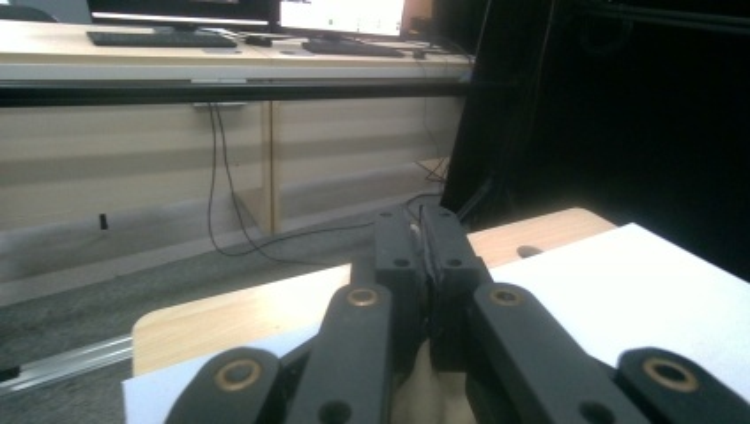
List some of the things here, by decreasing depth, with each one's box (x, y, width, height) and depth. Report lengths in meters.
black keyboard: [302, 39, 103, 18], 1.541 m
black cable: [578, 16, 55, 41], 1.375 m
black cable: [207, 104, 124, 163], 1.256 m
black keyboard: [87, 32, 150, 16], 1.254 m
wooden desk: [0, 21, 469, 210], 1.082 m
wooden desk: [133, 208, 481, 168], 0.389 m

